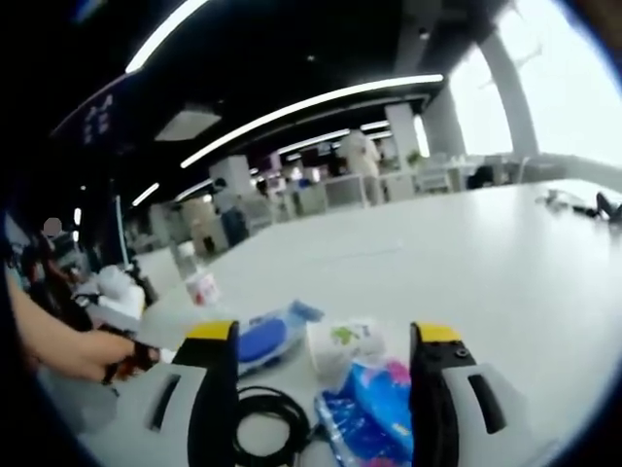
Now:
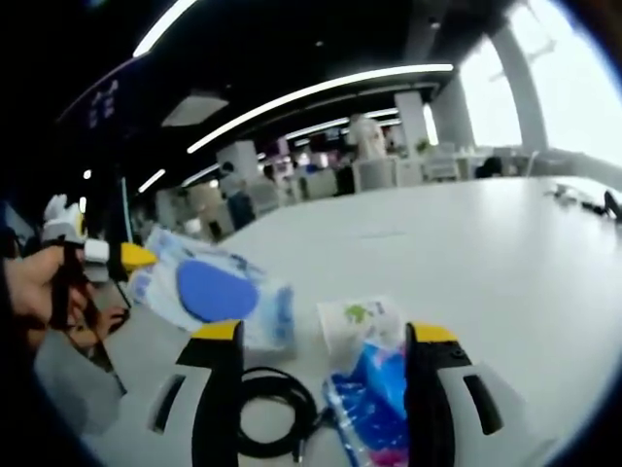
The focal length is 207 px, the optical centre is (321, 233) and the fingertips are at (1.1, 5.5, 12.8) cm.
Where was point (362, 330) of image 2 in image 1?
[349, 352]
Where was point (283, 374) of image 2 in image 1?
[276, 392]
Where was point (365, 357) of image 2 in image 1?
[353, 375]
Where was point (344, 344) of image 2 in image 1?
[332, 365]
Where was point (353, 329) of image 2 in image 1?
[339, 350]
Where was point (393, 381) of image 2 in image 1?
[379, 397]
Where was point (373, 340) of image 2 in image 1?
[360, 359]
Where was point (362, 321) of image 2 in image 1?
[347, 343]
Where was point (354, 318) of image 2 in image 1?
[340, 340]
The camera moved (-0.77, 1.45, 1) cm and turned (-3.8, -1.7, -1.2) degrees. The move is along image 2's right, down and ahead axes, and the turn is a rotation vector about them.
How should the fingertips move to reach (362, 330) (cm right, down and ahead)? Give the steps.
Same point in image 1: (349, 352)
Lens distortion: large, but it mostly cancels out here
With the camera's turn undone = (349, 352) rotated by (3.8, 1.7, 1.2) degrees = (352, 335)
Shift in x = 352 − 362 = -10 px
Pixels from centre = 352 − 321 = 31 px
Depth = (focal length × move right − pixels from centre × move ahead) ÷ shift = (207 × (-0.77) − 31 × 1) ÷ (-10) = (-159.39 − 31) ÷ (-10) = -190.39 ÷ (-10) = 19.0 cm
Right of the camera ≈ 4.2 cm
Down from the camera ≈ 9.8 cm
From the fingertips = (right, down, depth) − fingertips = (4.2, 9.8, 19.0) − (1.1, 5.5, 12.8) = (3.1, 4.3, 6.2) cm
Is that point where the fingertips would close? no
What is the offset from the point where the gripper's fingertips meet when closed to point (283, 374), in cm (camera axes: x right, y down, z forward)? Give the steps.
Same point in image 1: (276, 392)
Lens distortion: too large to triangulate
Estimated depth ≈ 18.0 cm
Right of the camera ≈ -4.1 cm
Down from the camera ≈ 14.9 cm
From the fingertips = (right, down, depth) − fingertips = (-4.1, 14.9, 18.0) − (1.1, 5.5, 12.8) = (-5.2, 9.4, 5.2) cm
Is that point where the fingertips would close? no
